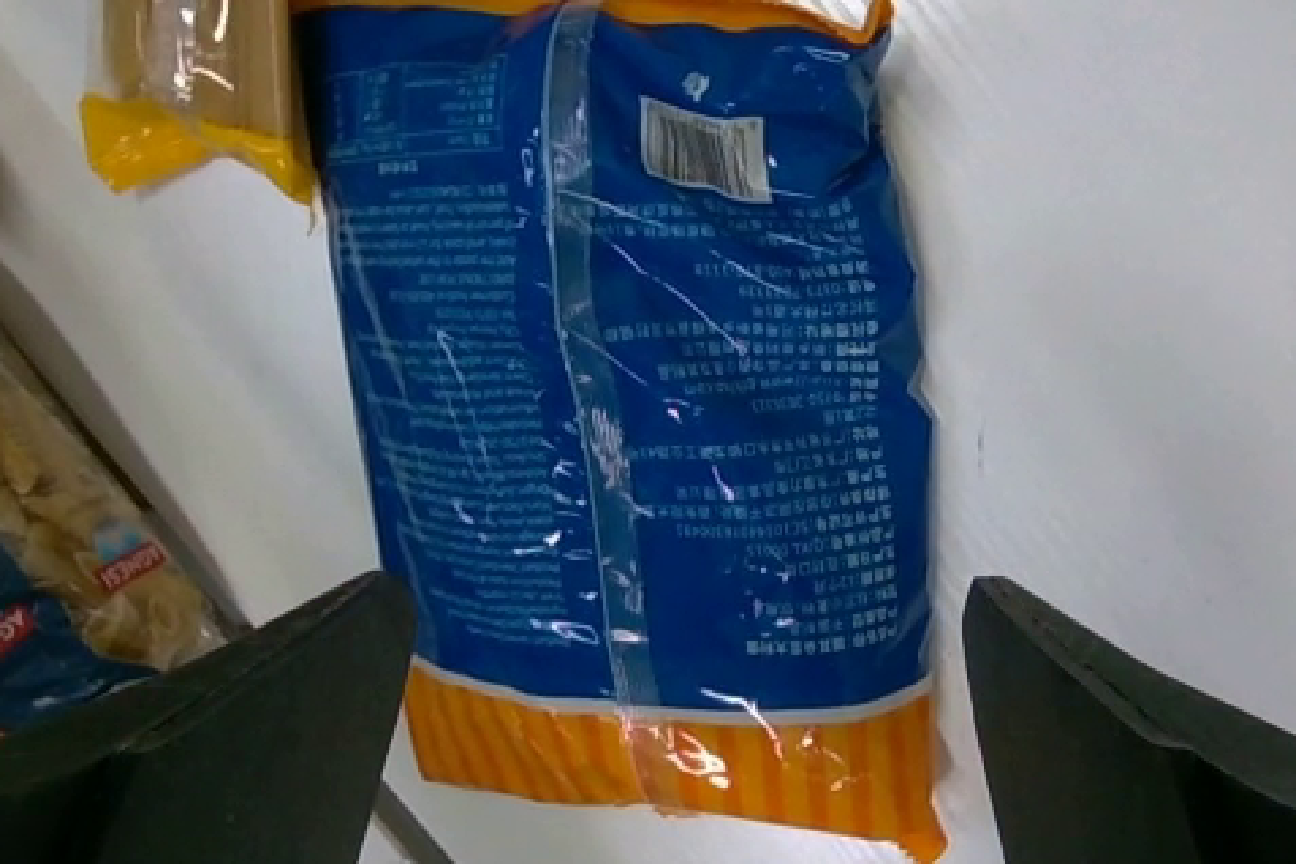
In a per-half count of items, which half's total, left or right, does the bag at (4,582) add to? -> Left.
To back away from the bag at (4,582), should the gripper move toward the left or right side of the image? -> Right.
